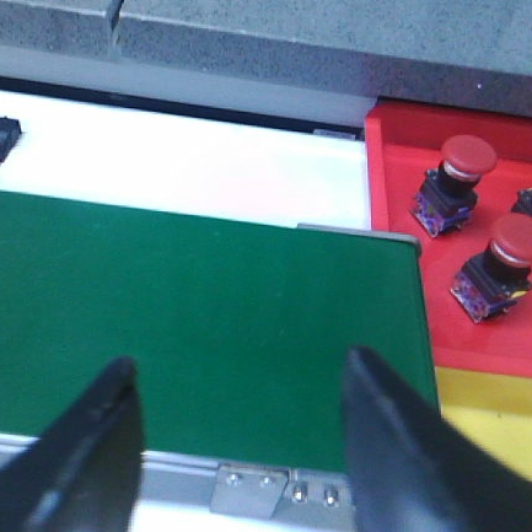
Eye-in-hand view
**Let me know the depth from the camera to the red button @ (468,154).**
Around 422 mm

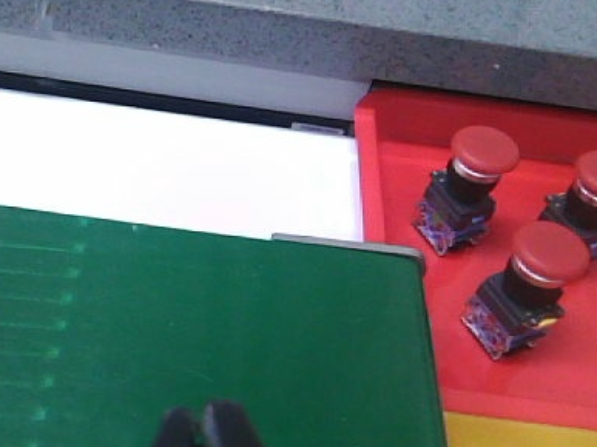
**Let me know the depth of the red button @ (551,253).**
Around 378 mm

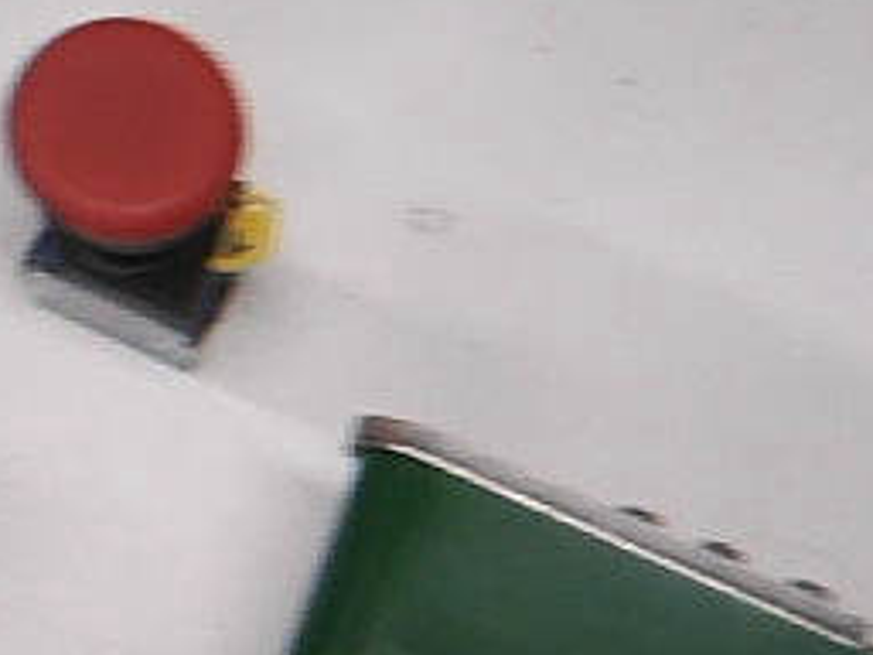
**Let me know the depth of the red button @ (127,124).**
Around 262 mm

